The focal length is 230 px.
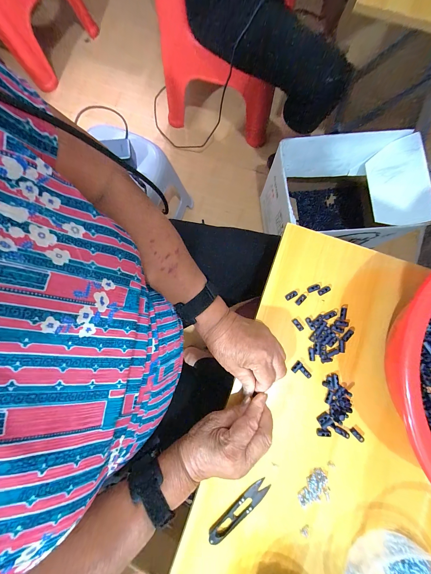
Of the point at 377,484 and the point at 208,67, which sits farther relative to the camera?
the point at 208,67

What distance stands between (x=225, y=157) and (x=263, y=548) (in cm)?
109.9

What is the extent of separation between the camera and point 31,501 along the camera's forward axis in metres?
0.134

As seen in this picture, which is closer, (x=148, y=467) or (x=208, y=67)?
(x=148, y=467)

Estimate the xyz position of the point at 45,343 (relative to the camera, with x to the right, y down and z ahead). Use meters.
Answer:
(-0.114, 0.038, 0.152)

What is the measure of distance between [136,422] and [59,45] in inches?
54.54

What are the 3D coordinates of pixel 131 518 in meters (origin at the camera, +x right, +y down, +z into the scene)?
(-0.088, 0.243, 0.238)

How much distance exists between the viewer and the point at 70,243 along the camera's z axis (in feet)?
0.534

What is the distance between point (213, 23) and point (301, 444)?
1.128 m

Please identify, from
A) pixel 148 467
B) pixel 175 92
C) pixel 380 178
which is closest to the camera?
pixel 148 467

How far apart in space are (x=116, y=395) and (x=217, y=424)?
0.151 metres

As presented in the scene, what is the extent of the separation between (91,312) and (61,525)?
14.1cm

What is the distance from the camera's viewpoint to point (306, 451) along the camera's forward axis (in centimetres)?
31.9

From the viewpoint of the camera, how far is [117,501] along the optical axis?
0.807ft

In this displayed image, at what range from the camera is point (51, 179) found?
0.150m

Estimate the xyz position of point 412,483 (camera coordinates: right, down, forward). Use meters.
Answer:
(0.269, 0.268, 0.309)

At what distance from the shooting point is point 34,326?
5.66 inches

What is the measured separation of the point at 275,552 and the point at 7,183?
491 mm

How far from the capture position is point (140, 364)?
22.7 cm

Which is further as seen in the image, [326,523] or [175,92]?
[175,92]

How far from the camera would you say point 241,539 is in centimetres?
30.8

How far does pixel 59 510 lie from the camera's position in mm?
148

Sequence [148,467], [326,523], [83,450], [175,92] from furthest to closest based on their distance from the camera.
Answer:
1. [175,92]
2. [326,523]
3. [148,467]
4. [83,450]
